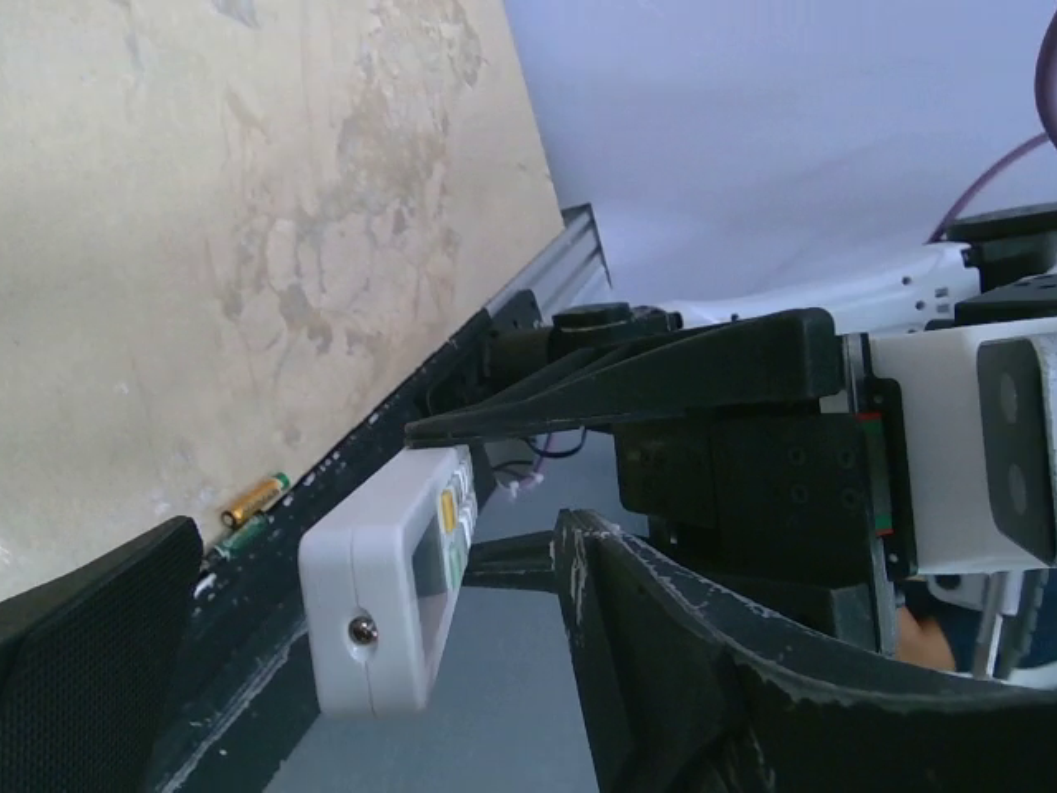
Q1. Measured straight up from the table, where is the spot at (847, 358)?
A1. 280 millimetres

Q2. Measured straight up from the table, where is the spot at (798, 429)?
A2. 268 millimetres

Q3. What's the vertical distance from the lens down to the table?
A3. 296 millimetres

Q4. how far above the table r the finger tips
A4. 201 millimetres

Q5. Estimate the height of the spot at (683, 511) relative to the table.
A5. 231 millimetres

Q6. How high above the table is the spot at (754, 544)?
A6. 254 millimetres

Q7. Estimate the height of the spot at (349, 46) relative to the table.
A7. 0 millimetres

